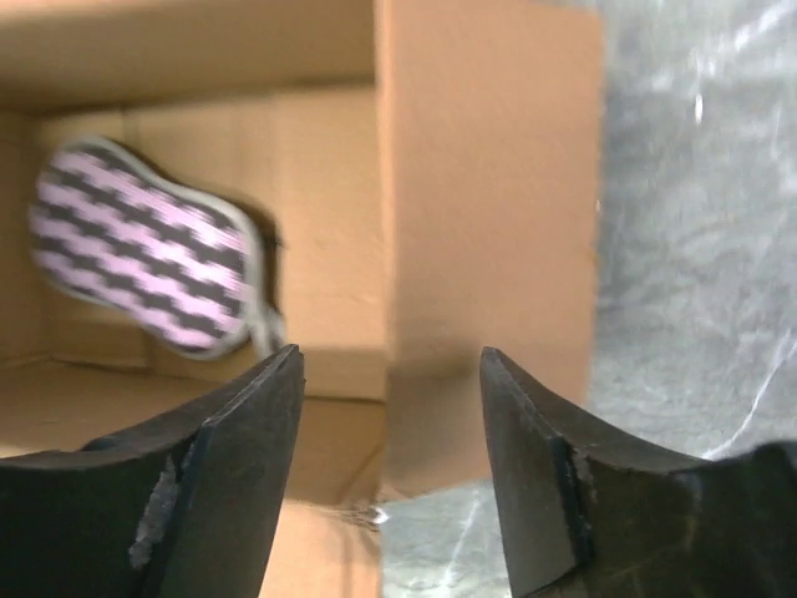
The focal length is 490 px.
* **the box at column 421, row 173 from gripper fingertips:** 0.055 metres.
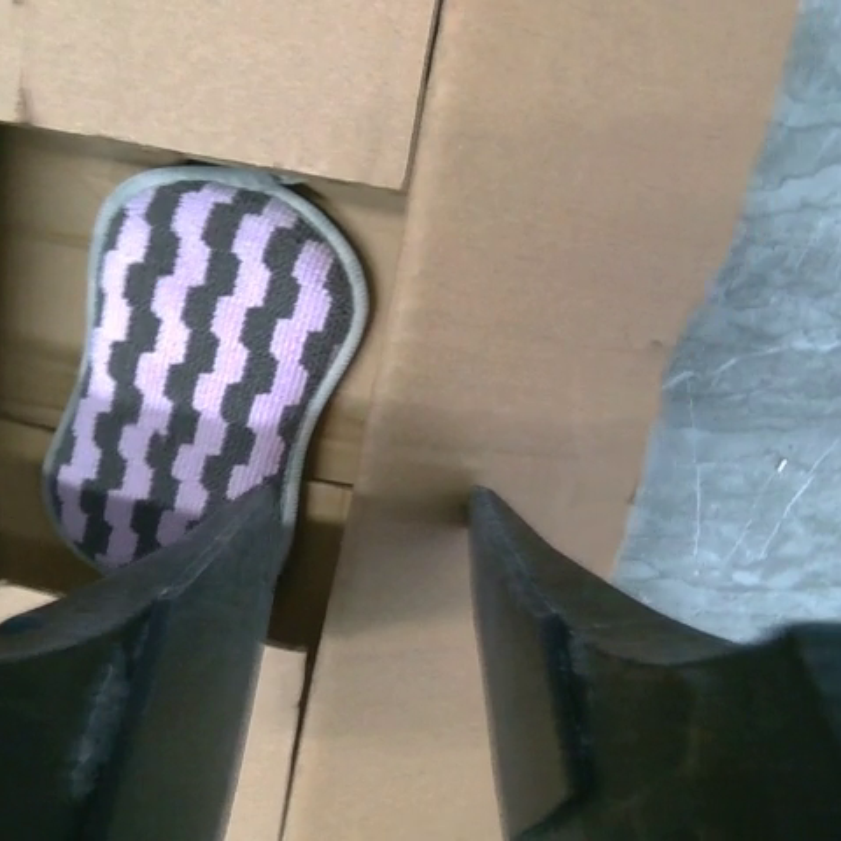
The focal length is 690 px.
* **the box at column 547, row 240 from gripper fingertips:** 0.066 metres.
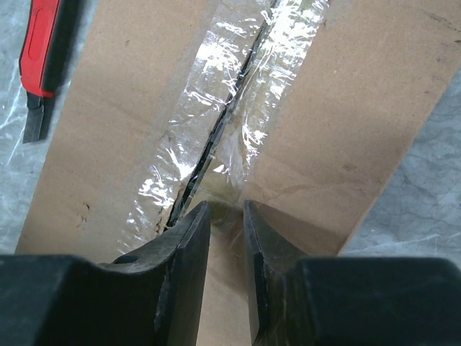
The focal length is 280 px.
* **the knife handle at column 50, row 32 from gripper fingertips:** 0.222 metres.
